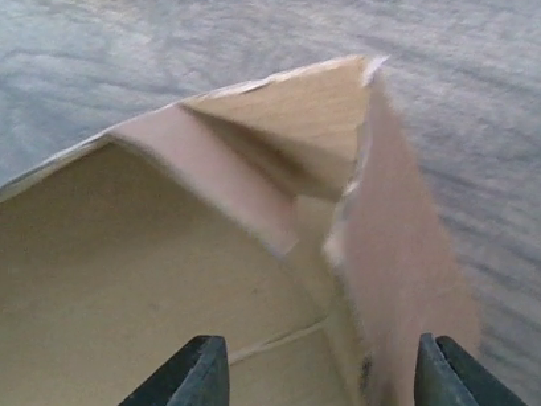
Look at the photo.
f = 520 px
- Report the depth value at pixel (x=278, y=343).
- Pixel (x=278, y=343) lies at roughly 181 millimetres from the camera.
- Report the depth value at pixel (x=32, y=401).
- Pixel (x=32, y=401) lies at roughly 183 millimetres from the camera.
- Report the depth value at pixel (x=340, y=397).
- Pixel (x=340, y=397) lies at roughly 167 millimetres from the camera.
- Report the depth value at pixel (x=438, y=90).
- Pixel (x=438, y=90) lies at roughly 215 millimetres from the camera.
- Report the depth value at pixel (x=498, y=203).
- Pixel (x=498, y=203) lies at roughly 178 millimetres from the camera.
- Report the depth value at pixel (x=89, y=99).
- Pixel (x=89, y=99) lies at roughly 318 millimetres from the camera.
